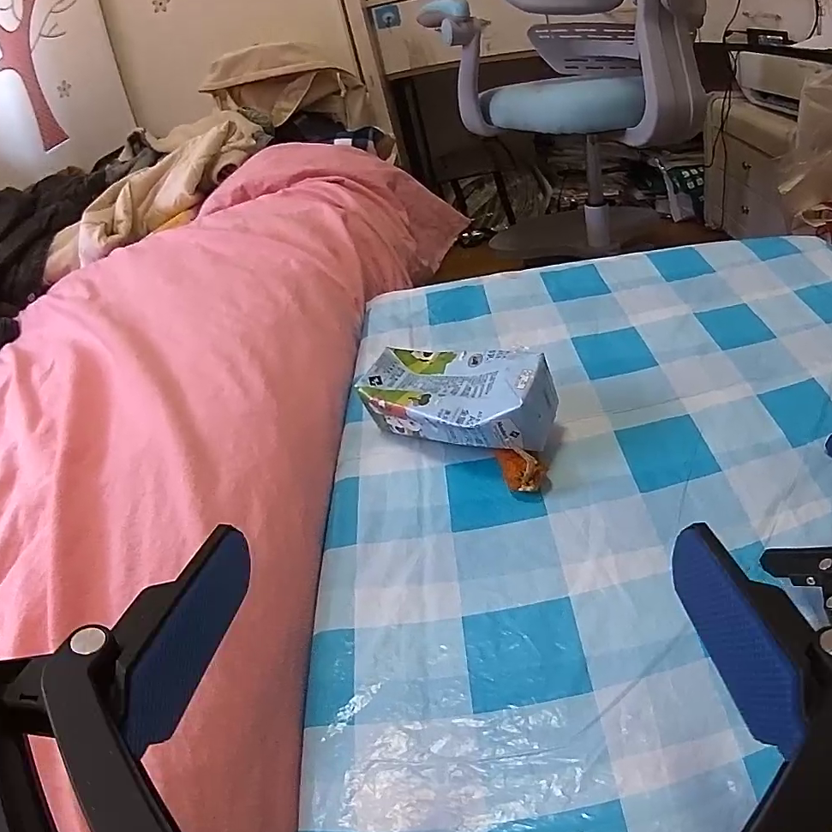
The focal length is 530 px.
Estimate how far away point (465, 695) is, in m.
0.216
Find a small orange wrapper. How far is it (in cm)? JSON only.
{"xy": [524, 469], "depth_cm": 30.2}
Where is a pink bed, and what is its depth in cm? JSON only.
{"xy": [76, 425], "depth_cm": 34.0}
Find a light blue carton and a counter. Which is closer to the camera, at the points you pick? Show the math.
Light blue carton: at (462, 399), depth ≈ 31.8 cm
Counter: at (633, 691), depth ≈ 20.2 cm
Compare the depths: 20.2 < 31.8
Answer: counter
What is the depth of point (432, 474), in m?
0.333
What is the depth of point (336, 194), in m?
0.665
